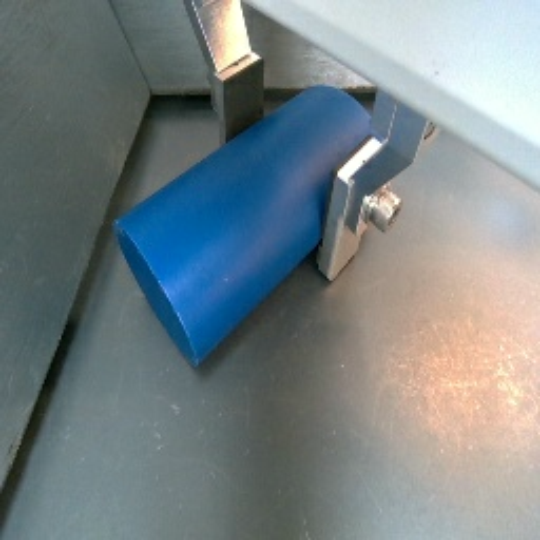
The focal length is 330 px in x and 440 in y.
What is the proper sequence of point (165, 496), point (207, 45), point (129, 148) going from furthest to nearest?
point (129, 148)
point (207, 45)
point (165, 496)

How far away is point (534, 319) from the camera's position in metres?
0.126

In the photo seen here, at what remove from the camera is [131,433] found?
0.106 metres

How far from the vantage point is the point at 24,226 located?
0.117 m

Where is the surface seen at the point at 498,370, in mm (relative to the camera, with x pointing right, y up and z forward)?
(83, -26, 116)

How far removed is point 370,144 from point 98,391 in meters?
0.118

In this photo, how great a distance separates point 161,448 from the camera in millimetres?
104

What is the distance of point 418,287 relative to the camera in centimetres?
13.4

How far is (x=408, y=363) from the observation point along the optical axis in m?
0.117

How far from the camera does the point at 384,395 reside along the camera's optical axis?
11.2 centimetres

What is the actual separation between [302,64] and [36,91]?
13.5cm

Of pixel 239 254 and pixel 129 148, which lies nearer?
pixel 239 254

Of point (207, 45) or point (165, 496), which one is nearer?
point (165, 496)

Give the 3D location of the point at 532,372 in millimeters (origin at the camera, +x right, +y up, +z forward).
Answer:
(95, -26, 115)

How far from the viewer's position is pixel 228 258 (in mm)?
121

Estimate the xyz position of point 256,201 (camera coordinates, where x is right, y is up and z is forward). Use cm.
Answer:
(-0.3, 2.1, 12.9)

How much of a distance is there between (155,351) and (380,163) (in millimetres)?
96

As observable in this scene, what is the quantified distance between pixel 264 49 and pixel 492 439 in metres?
0.179

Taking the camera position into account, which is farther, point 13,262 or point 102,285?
point 102,285

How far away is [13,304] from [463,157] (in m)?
0.210

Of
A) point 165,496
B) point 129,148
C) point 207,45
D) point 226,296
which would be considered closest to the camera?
point 165,496

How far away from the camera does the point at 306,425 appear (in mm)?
107

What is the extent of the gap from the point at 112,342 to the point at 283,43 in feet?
0.508
